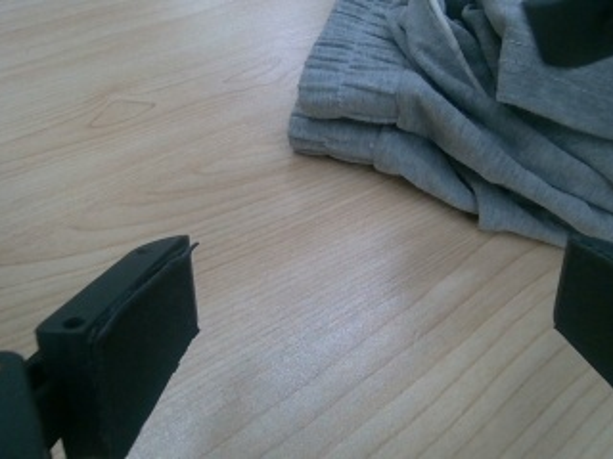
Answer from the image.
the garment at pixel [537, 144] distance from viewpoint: 16.5 centimetres
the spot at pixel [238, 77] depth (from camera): 22.4 centimetres
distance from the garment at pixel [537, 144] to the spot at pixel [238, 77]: 15.1 centimetres
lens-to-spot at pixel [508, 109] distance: 16.7 centimetres
